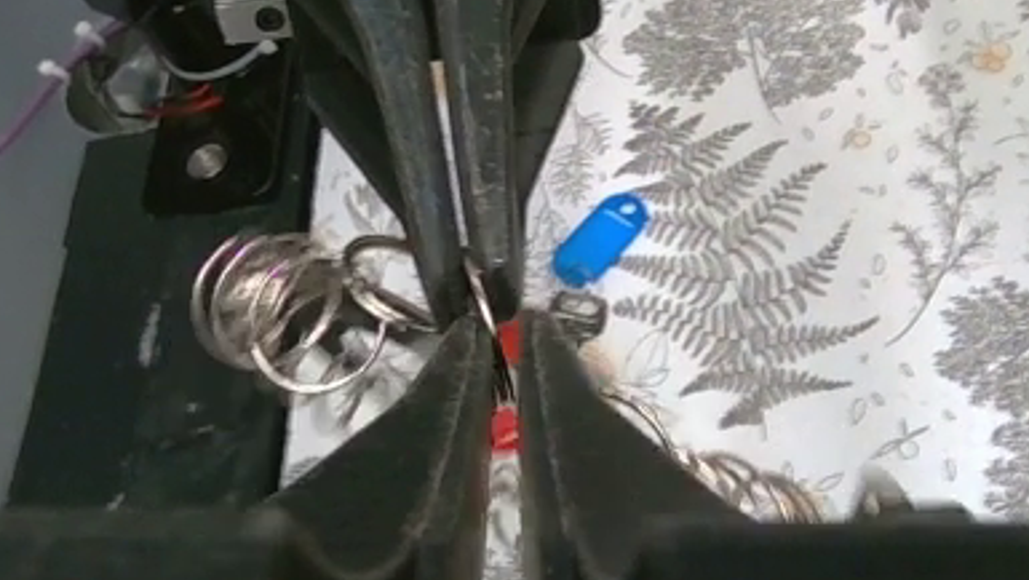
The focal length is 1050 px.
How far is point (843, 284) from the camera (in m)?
0.400
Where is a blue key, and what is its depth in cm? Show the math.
Pixel: (616, 220)
Endpoints: (562, 282), (640, 197)
Apparent span = √((640 − 562)² + (282 − 197)²) = 115 px
Actual span ≈ 4.9 cm
Distance = focal length × actual span / apparent span = 1050 × 4.9 / 115 = 44.7 cm
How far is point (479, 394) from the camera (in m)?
0.110
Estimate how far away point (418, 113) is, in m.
0.151
